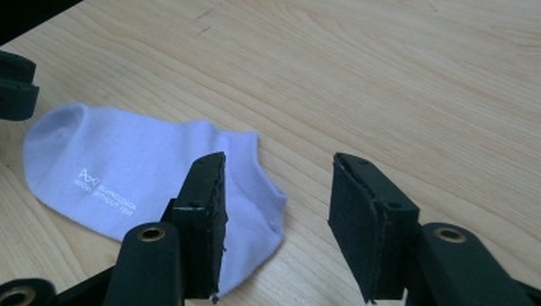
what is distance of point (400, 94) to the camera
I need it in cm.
It's roughly 21.1 centimeters from the lens.
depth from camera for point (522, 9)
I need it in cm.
Depth: 25.1 centimeters.
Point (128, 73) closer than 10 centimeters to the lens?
No.
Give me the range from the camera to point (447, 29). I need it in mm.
246 millimeters or so.
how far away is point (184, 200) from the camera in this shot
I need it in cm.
About 7.4 centimeters from the camera.
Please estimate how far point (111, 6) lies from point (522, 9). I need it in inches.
Around 14.0 inches.
